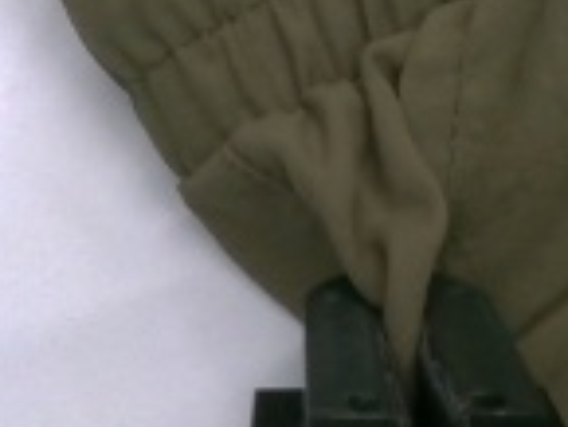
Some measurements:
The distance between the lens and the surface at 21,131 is 13 cm.
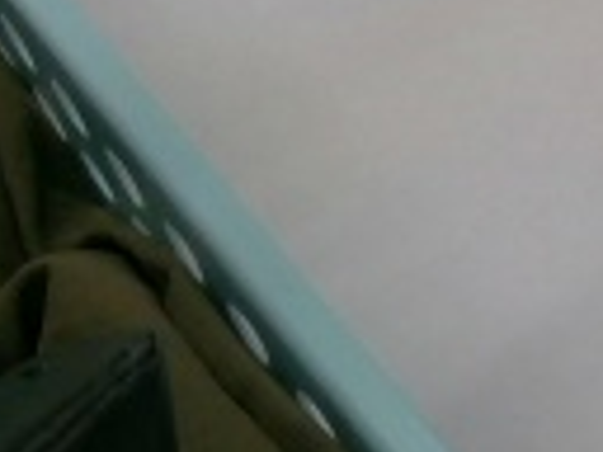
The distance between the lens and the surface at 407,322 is 21 cm.
